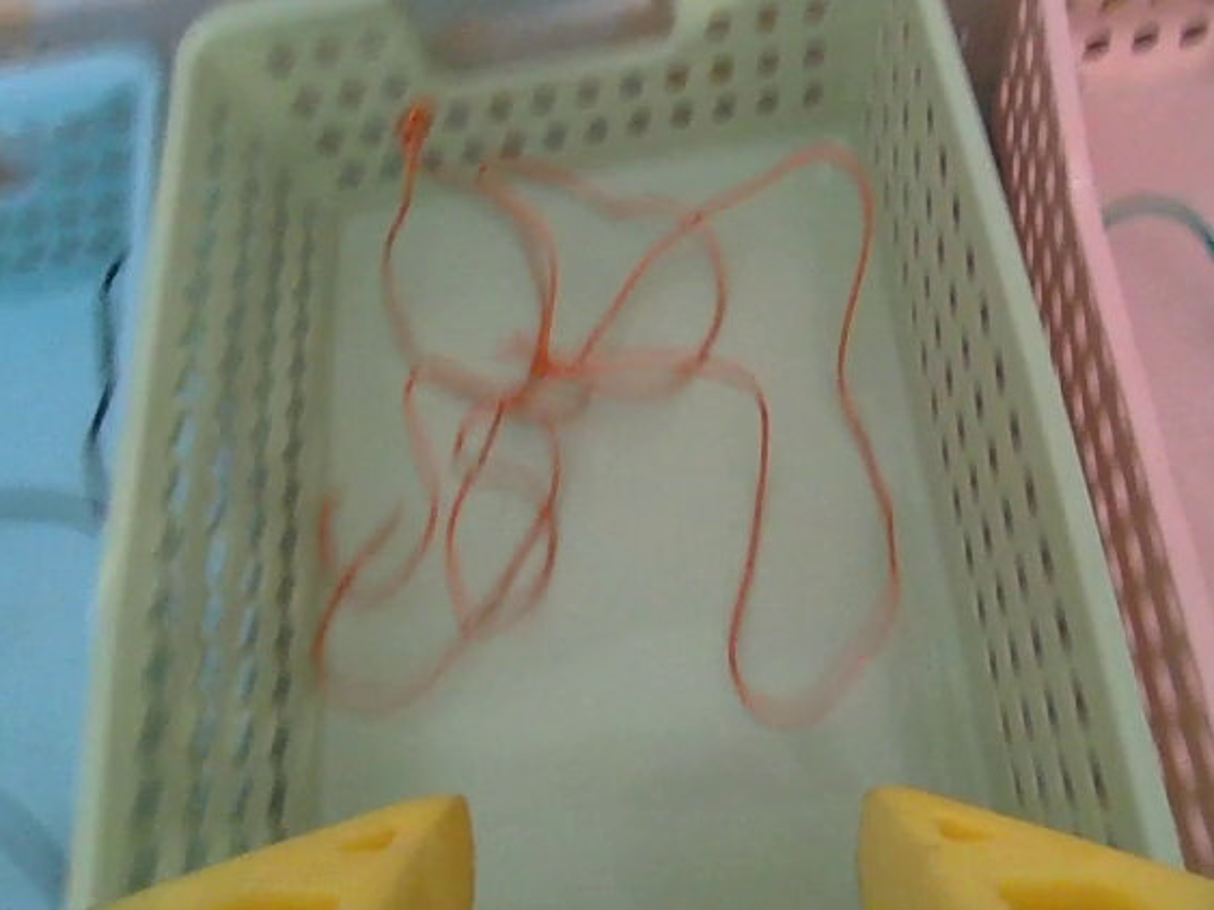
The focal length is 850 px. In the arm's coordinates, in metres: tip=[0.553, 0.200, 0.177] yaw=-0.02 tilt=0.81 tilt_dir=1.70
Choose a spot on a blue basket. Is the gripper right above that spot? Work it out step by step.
Blue basket: at (70, 123)
Spot straight below the gripper: (747, 821)
Offset right in the picture: about -0.195 m
Offset up in the picture: about 0.201 m
Picture right, in the arm's axes = (cos(yaw), sin(yaw)) = (cos(-0.02), sin(-0.02)) = (1.000, -0.020)
Picture up, in the arm's axes = (-sin(yaw), cos(yaw)) = (0.020, 1.000)
Move = offset right * picture right + offset up * picture up = -0.195 * (1.000, -0.020) + 0.201 * (0.020, 1.000) = (-0.191, 0.205) m
Goal = tip + move = (0.553, 0.200) + (-0.191, 0.205) = (0.362, 0.405) m
Distance to move = sqrt((-0.191)^2 + 0.205^2) = 0.280 m
Lined up (within 0.02 m)? 0.280 >= 0.02, so no
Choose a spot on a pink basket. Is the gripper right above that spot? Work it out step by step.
Pink basket: at (1204, 102)
Spot straight below the gripper: (747, 821)
Offset right in the picture: about 0.160 m
Offset up in the picture: about 0.221 m
Picture right, in the arm's axes = (cos(yaw), sin(yaw)) = (cos(-0.02), sin(-0.02)) = (1.000, -0.020)
Picture up, in the arm's axes = (-sin(yaw), cos(yaw)) = (0.020, 1.000)
Move = offset right * picture right + offset up * picture up = 0.160 * (1.000, -0.020) + 0.221 * (0.020, 1.000) = (0.164, 0.218) m
Goal = tip + move = (0.553, 0.200) + (0.164, 0.218) = (0.717, 0.418) m
Distance to move = sqrt(0.164^2 + 0.218^2) = 0.273 m
Lined up (within 0.02 m)? 0.273 >= 0.02, so no
